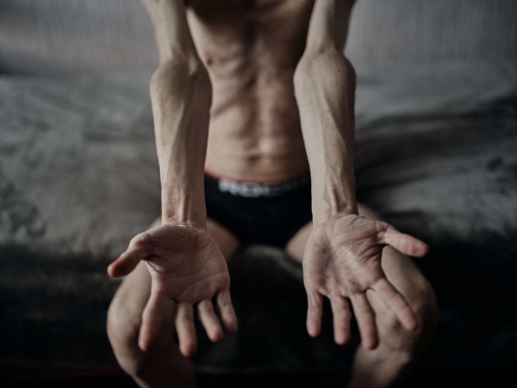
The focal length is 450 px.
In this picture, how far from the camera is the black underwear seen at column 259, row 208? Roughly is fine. 41 in
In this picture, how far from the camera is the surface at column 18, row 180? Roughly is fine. 45 in
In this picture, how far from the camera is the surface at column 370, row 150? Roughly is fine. 52 in
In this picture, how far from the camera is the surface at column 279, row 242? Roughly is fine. 41 in
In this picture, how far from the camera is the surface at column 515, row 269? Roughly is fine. 38 in
